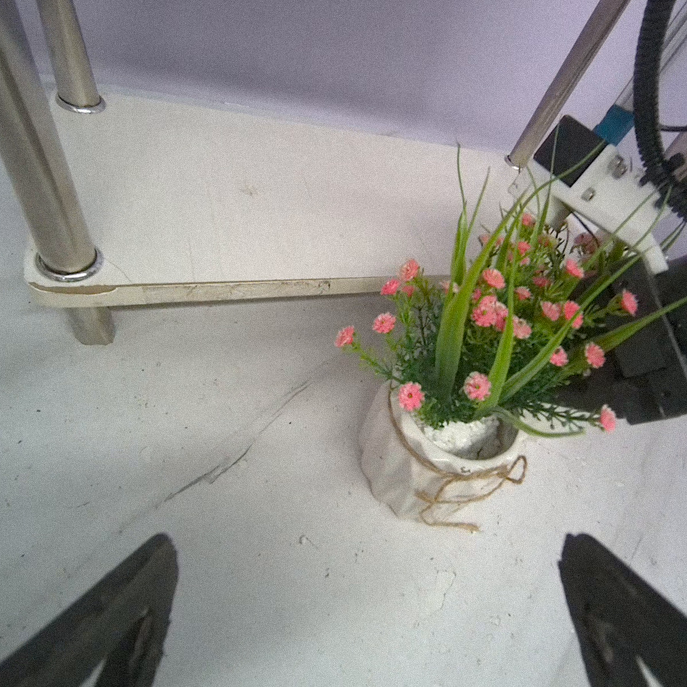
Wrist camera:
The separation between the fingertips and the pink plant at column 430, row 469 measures 13.7 cm.
